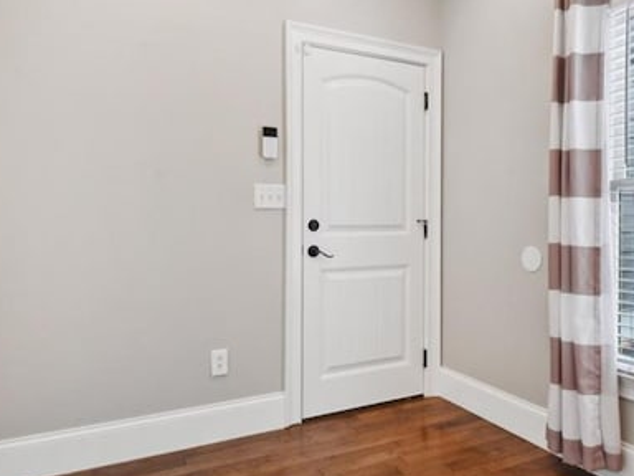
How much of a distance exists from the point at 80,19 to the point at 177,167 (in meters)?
0.74

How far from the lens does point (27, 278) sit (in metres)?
2.21

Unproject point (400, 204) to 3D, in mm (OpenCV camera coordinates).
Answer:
(498, -199, 2989)

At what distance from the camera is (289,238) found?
8.79ft

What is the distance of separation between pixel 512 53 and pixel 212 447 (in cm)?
246

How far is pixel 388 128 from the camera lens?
294 centimetres

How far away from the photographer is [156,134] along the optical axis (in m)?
2.40

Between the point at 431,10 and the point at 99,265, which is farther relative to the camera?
the point at 431,10

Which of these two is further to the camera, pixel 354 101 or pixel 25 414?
pixel 354 101

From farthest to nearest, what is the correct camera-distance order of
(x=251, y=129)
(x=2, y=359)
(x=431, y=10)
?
1. (x=431, y=10)
2. (x=251, y=129)
3. (x=2, y=359)

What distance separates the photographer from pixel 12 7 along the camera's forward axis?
2170 mm

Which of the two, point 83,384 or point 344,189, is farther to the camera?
point 344,189

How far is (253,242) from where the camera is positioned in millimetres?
2612

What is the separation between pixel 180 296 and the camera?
2.47m

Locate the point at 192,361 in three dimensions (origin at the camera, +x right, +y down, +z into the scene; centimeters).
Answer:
(-59, 59, 250)

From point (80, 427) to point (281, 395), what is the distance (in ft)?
3.06

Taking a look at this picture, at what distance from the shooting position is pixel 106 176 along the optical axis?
2.32m

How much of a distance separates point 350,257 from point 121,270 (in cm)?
118

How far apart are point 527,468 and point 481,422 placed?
0.51 m

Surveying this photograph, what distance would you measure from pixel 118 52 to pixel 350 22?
4.06ft

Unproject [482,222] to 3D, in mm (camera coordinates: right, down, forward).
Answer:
(923, -86, 2778)

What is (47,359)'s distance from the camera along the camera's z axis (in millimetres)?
2243

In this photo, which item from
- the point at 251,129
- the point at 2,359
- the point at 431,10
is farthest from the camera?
the point at 431,10
